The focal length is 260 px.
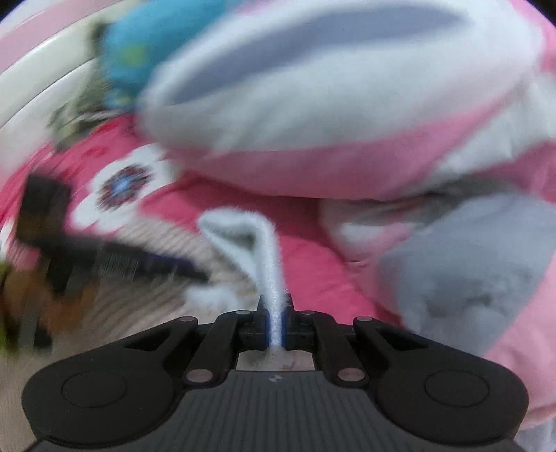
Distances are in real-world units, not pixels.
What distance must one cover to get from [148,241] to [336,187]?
23.9 cm

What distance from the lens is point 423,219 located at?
190mm

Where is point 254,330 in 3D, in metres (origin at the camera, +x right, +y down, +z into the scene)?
(-0.008, 0.034, 0.093)

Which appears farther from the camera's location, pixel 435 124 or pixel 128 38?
pixel 128 38

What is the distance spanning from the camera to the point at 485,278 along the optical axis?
0.129m

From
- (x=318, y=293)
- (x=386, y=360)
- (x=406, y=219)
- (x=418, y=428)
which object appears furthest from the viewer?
(x=318, y=293)

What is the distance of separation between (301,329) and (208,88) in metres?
0.195

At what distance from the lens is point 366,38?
130 mm

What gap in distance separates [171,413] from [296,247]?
268mm

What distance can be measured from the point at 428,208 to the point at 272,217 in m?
0.195

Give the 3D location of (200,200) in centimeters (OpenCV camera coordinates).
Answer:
(-11.3, -5.5, 36.9)

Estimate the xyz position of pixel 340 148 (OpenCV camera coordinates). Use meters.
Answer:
(0.044, -0.063, 0.172)

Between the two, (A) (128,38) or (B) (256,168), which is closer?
(B) (256,168)

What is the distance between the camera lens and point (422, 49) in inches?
4.54

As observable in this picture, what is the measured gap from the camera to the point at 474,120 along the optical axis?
121 mm

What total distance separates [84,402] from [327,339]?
0.236 ft

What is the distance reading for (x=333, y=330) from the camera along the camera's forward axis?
8.4cm

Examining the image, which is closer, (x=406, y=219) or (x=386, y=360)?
(x=386, y=360)

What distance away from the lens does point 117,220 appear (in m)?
0.362

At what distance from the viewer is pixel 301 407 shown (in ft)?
0.155

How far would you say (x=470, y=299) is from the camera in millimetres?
138

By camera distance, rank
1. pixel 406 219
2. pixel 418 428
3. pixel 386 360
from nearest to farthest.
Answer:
1. pixel 418 428
2. pixel 386 360
3. pixel 406 219

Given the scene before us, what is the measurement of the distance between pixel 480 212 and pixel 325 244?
0.182m
